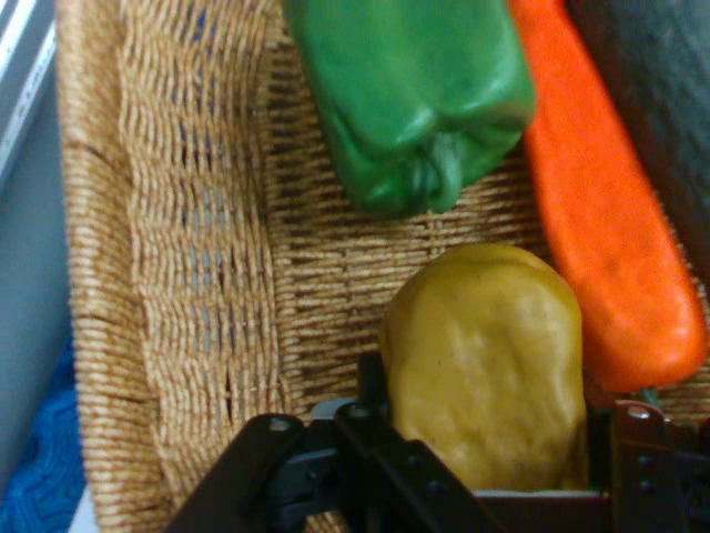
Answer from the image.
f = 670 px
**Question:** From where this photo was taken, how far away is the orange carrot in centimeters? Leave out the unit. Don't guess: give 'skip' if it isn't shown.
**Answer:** 20.8

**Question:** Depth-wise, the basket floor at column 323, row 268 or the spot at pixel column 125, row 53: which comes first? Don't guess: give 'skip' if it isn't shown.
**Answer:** spot at pixel column 125, row 53

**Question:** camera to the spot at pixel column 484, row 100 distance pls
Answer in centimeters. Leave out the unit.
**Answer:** 18.5

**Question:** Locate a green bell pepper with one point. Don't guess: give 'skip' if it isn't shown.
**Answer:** column 416, row 90

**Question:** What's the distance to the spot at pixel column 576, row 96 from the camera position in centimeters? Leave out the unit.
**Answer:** 21.9

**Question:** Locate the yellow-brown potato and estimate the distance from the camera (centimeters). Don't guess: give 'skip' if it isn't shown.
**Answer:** column 488, row 368, 15.1 centimetres

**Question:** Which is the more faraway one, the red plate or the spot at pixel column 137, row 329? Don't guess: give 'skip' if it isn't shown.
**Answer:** skip

